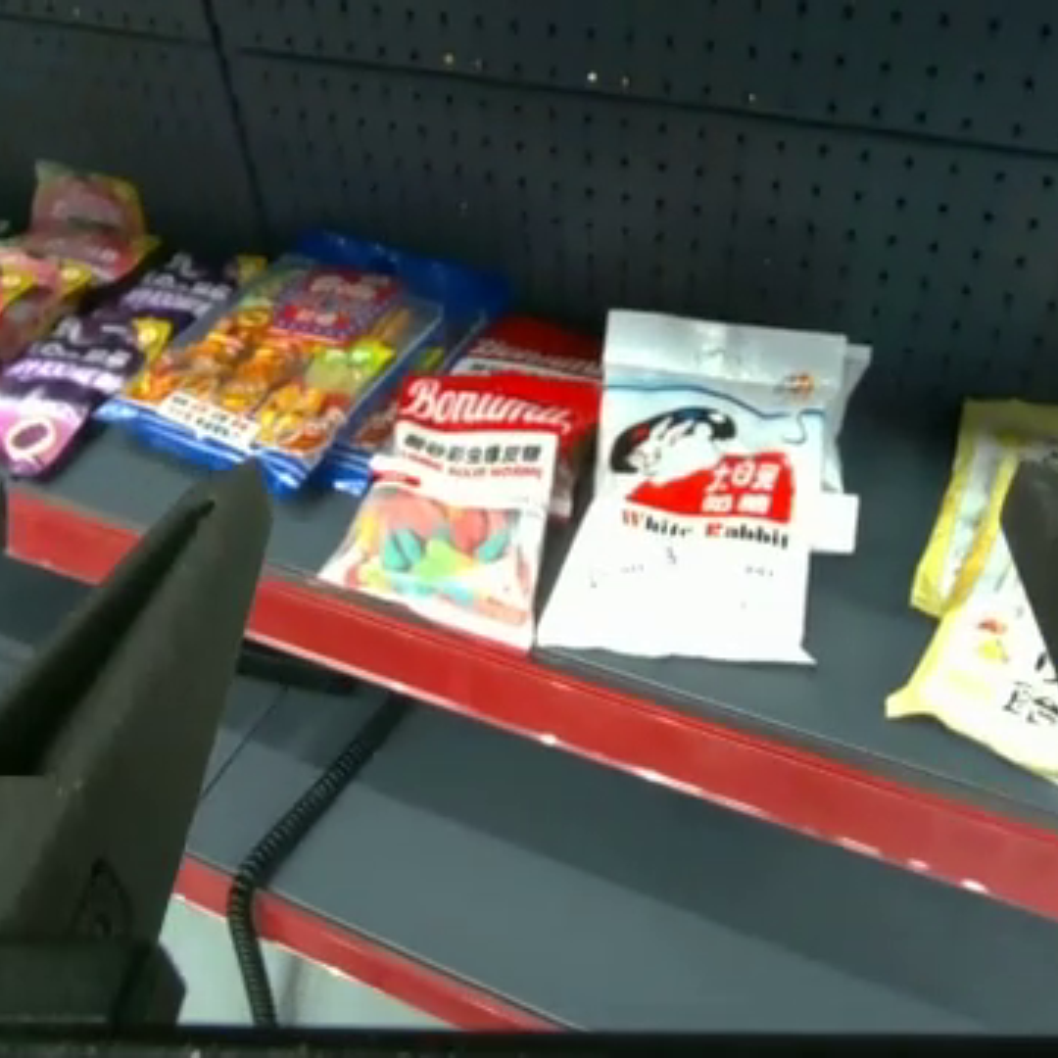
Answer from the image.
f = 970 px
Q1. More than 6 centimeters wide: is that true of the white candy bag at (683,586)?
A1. Yes.

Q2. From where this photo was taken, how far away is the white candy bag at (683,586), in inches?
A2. 19.7

